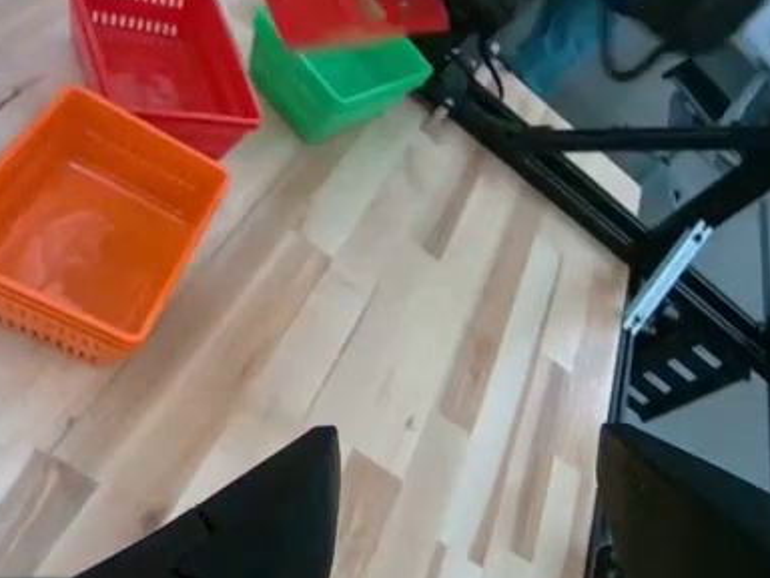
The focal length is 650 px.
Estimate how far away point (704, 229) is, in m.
0.776
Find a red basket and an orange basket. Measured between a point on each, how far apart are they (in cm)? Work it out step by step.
Red basket: at (159, 57), depth ≈ 55.9 cm
Orange basket: at (67, 237), depth ≈ 43.7 cm
Difference in the image plane ≈ 17.7 cm
Depth difference = 55.9 − 43.7 = 12.2 cm
Straight-line distance = √(difference in the image plane² + depth difference²) = √(17.7² + 12.2²) = 21.5 cm
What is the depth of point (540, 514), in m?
0.564
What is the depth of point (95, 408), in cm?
40.0
